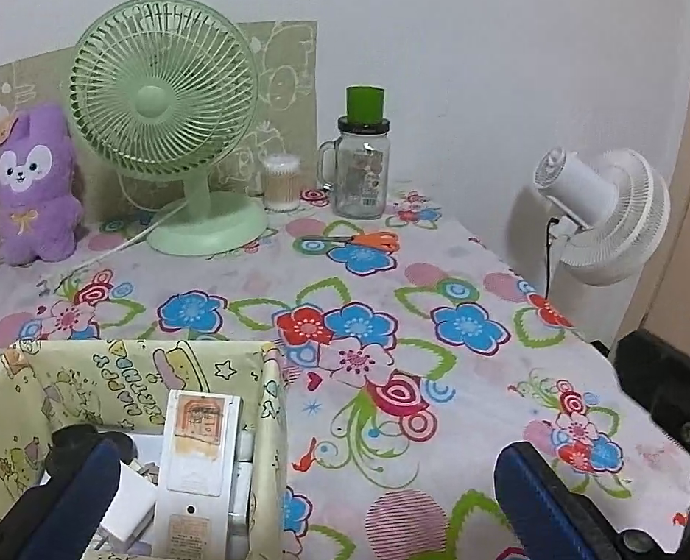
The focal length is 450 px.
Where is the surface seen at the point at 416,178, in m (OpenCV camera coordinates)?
(0.133, -0.187, 0.816)

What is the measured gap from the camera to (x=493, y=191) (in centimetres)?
89.2

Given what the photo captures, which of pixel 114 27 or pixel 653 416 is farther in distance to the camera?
pixel 114 27

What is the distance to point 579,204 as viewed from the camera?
0.75 meters

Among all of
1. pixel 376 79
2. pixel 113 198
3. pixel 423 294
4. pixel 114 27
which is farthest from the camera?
pixel 376 79

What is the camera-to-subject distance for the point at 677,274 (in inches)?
42.23

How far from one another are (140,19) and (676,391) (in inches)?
19.22

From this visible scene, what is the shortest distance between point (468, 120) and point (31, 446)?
2.675ft

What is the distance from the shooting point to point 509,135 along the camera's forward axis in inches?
32.73

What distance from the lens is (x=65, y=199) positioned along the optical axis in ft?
1.73

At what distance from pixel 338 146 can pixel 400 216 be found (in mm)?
139

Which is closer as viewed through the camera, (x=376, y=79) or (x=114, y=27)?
(x=114, y=27)

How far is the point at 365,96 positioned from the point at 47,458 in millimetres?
542

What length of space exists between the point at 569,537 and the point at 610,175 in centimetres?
89.2

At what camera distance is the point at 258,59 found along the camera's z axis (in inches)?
24.15

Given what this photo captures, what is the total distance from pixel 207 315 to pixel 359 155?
0.30 metres

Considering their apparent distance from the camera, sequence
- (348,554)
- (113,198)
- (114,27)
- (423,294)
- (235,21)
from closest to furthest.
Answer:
(348,554) → (114,27) → (423,294) → (235,21) → (113,198)

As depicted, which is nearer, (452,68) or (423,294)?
(423,294)

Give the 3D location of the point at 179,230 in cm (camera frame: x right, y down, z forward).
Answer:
(-21.7, -6.7, 56.6)

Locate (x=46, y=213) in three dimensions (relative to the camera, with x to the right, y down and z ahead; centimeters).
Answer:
(-39.5, -9.7, 50.7)

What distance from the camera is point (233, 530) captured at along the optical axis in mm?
220

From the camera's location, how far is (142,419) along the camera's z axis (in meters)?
0.29

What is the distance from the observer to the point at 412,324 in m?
0.45
